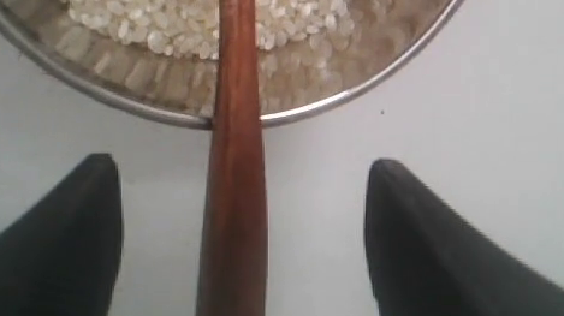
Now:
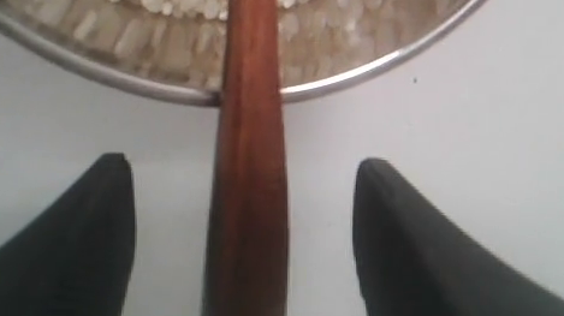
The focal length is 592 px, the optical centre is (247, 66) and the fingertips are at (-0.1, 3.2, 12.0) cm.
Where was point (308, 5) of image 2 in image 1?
[285, 48]
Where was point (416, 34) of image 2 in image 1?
[374, 70]
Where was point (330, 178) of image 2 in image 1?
[309, 194]
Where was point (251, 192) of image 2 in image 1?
[238, 196]
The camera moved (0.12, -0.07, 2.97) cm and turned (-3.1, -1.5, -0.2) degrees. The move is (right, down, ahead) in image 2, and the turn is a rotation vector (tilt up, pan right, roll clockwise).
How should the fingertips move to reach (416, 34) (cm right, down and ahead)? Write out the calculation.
In image 1: (374, 70)
Lens distortion: small
With the camera's turn undone = (374, 70) rotated by (3.1, 1.5, 0.2) degrees = (390, 38)
Disparity in x = 390 − 416 = -26 px
Pixels from centre = 390 − 247 = 143 px
Depth = (focal length × move right − pixels from centre × move ahead) / disparity = (592 × 0.12 − 143 × 2.97) / (-26) = (71.04 − 424.71) / (-26) = -353.67 / (-26) = 13.6 cm
Right of the camera = (x − centre x) × depth / focal length = (416 − 247) × 13.6 / 592 = 3.9 cm
Down from the camera = (y − centre y) × depth / focal length = (34 − 66) × 13.6 / 592 = -0.7 cm
From the fingertips = (right, down, depth) − fingertips = (3.9, -0.7, 13.6) − (-0.1, 3.2, 12.0) = (4.0, -3.9, 1.6) cm
Would closing now pinch that exact spot? no
